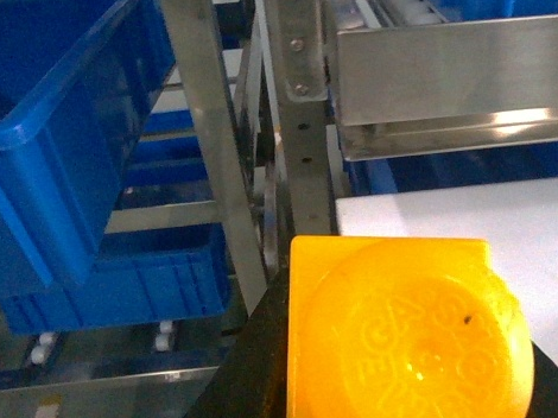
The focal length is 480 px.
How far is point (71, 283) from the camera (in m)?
0.422
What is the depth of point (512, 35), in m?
0.316
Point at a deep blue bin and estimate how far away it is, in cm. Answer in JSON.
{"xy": [46, 80], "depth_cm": 40.4}
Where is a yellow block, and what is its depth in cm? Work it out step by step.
Pixel: (411, 354)
Edge pixels: (290, 345), (531, 345)
Size in the image = 531 - 290 = 241 px
Physical size ≈ 3.3 cm
Distance from the camera = focal length * physical size / size in the image = 480 * 3.3 / 241 = 6.6 cm
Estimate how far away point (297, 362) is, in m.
0.067
